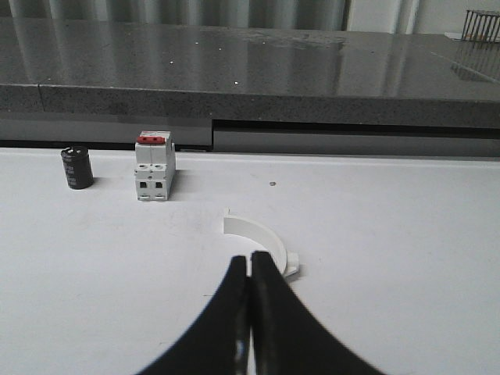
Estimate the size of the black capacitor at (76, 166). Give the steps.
Actual size ~ 5.2 cm
Edges: (73, 146), (81, 188)
Size in the image = sqrt((81 - 73)**2 + (188 - 146)**2) = 43 px
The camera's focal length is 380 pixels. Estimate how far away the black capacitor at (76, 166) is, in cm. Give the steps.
Depth = focal length * actual size / size in the image = 380 * 5.2 / 43 = 46.0 cm
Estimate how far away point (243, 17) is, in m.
1.039
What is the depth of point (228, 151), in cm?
59.3
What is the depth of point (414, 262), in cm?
38.6
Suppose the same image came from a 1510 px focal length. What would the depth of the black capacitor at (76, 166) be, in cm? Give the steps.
Depth = focal length * actual size / size in the image = 1510 * 5.2 / 43 = 182.6 cm
